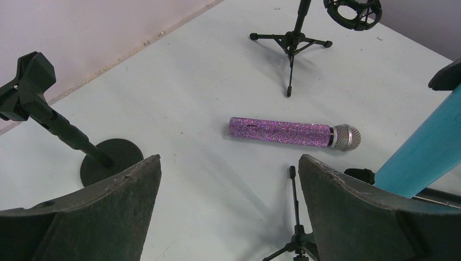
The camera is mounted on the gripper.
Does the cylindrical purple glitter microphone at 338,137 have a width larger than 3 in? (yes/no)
no
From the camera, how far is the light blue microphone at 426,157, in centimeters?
Depth: 16.6 cm.
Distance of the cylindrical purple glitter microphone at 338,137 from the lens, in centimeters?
Somewhere near 41.1 cm.
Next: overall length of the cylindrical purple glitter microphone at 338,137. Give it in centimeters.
It's about 23.5 cm long.
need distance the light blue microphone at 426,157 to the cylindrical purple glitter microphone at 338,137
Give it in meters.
Around 0.249 m.
